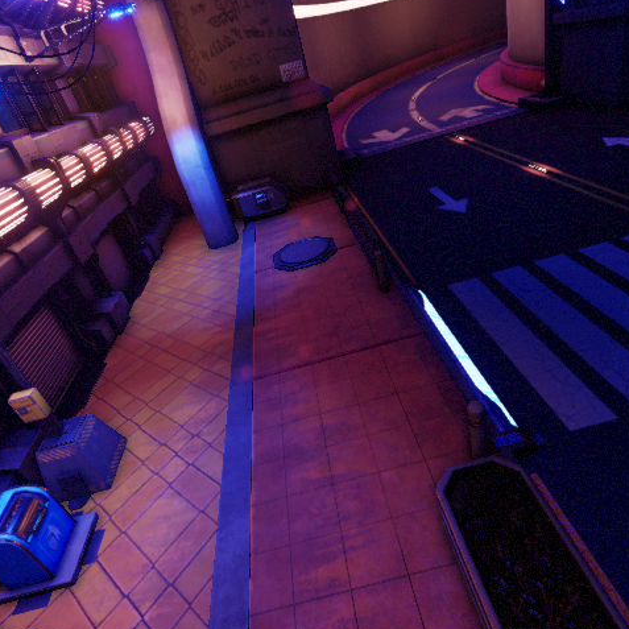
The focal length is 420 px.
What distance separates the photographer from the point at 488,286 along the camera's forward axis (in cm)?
984

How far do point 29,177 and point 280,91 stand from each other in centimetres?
1070

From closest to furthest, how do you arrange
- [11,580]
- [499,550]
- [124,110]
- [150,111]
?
[499,550] < [11,580] < [124,110] < [150,111]

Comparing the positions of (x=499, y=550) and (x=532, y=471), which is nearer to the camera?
(x=499, y=550)

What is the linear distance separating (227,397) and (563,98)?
2217 centimetres

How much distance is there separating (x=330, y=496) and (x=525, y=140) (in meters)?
17.6

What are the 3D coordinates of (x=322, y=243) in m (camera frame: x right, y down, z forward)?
(0.25, -2.33, 13.37)

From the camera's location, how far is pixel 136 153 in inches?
709

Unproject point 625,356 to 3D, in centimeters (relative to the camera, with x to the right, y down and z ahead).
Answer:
(523, 67, 731)

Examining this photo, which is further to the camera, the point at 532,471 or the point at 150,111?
the point at 150,111

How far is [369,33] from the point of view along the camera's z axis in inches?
1633

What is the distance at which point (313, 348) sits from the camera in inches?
364

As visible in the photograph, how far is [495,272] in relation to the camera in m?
10.2

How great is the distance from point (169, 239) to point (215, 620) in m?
15.2

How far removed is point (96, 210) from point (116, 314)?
3.33m

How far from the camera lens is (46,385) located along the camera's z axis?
373 inches

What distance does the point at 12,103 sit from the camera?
34.2 feet

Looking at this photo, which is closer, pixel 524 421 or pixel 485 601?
pixel 485 601

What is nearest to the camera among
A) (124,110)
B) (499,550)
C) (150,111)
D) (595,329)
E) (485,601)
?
(485,601)

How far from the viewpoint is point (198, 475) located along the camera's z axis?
7.23 m

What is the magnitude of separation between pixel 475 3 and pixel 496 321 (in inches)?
2311

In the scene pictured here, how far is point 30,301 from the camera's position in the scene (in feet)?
28.5

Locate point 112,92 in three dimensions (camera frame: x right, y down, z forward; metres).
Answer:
(-8.61, -9.49, 17.03)
